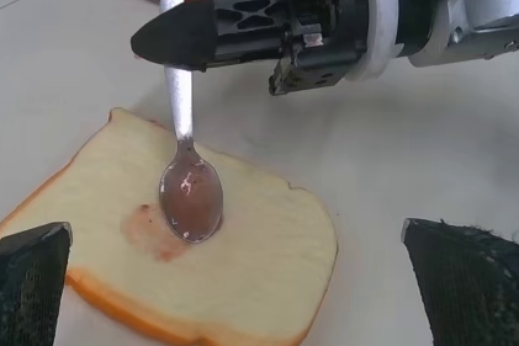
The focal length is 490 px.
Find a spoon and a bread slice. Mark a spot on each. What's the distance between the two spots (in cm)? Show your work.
Spoon: pixel (191, 193), depth ≈ 22.4 cm
Bread slice: pixel (238, 294), depth ≈ 20.5 cm
Gap in the image plane ≈ 4.7 cm
Depth gap = 22.4 - 20.5 = 1.9 cm
Distance = √(gap in the image plane² + depth gap²) = √(4.7² + 1.9²) = 5.1 cm
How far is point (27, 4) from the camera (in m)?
0.384
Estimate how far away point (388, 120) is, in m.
0.318
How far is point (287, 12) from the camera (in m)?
0.222
